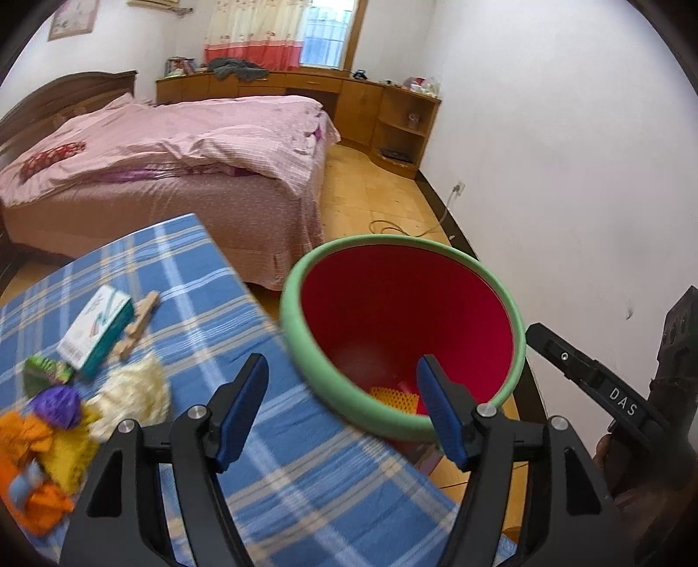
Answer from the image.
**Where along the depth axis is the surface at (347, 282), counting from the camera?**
33.2 cm.

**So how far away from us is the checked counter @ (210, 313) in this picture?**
22.3 cm.

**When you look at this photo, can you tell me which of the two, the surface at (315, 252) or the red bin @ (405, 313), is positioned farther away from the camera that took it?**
The red bin @ (405, 313).

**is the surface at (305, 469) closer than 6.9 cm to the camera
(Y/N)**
N.

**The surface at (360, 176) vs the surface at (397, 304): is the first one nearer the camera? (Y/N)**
N.

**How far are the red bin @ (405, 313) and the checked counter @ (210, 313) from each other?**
26.4 cm.

